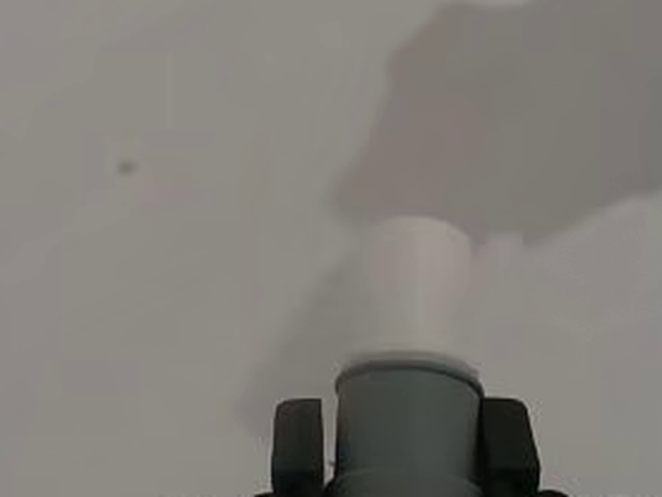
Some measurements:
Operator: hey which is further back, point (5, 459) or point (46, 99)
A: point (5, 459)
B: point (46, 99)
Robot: B
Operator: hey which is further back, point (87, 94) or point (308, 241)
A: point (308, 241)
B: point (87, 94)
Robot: B
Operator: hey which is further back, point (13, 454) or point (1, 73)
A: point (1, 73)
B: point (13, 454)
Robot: A
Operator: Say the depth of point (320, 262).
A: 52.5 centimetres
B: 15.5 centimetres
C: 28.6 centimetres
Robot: C
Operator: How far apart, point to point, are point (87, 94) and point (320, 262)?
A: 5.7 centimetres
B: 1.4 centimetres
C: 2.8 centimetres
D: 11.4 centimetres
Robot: D
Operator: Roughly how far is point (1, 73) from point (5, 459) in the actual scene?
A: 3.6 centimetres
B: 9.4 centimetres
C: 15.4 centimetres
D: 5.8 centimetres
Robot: C
